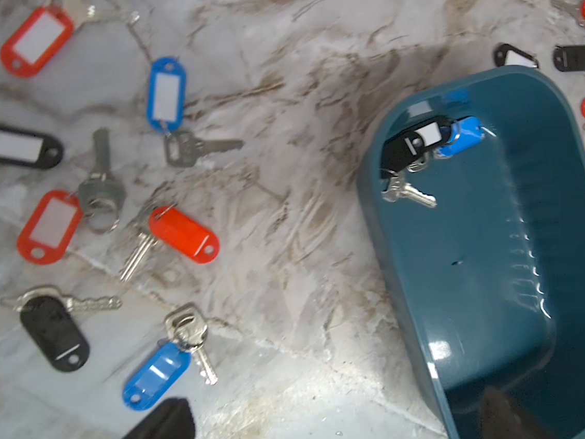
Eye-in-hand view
lateral gap to the silver key at column 186, row 325 ... Left: 10.2 cm
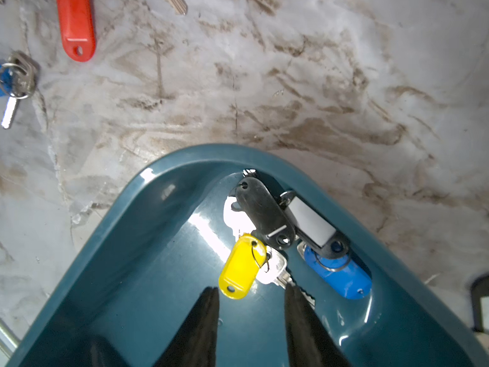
lateral gap to the yellow-tagged key ... Left: 0.4 cm
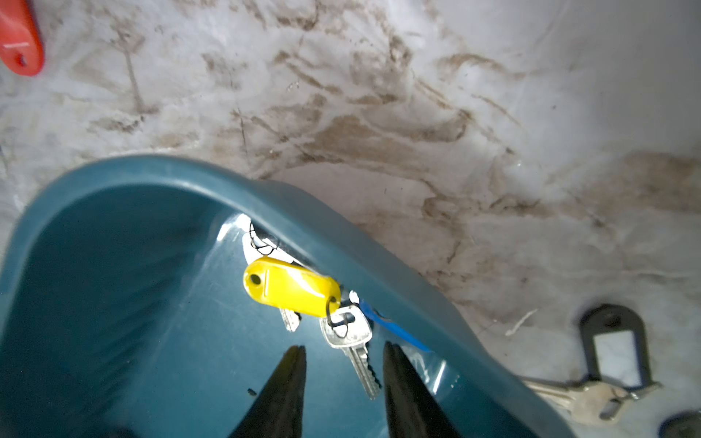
lateral gap to the yellow-tagged key ... Left: 3.1 cm
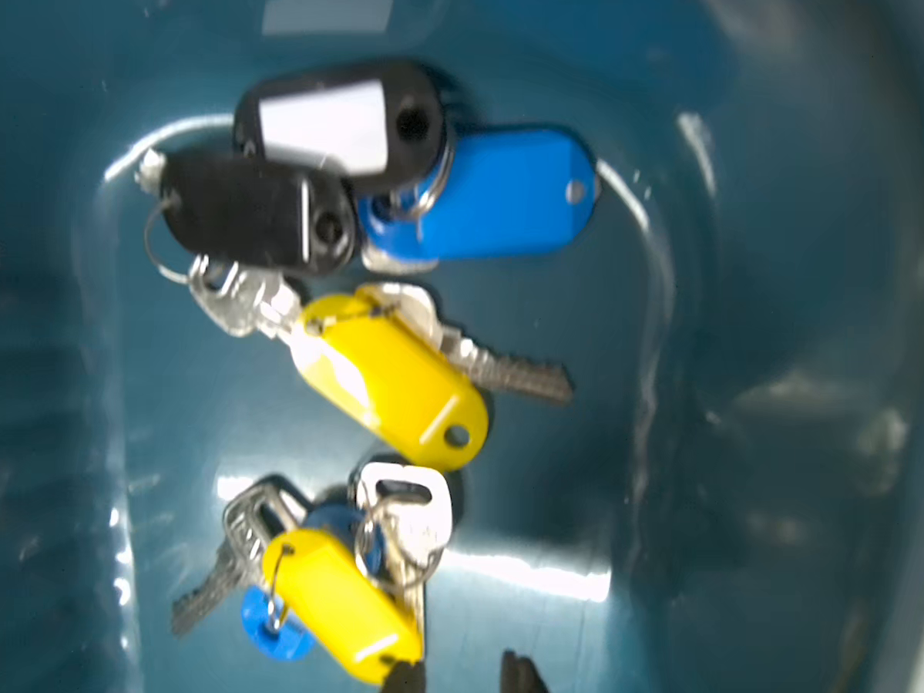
lateral gap to the yellow-tagged key at column 348, row 613 ... Left: 2.8 cm
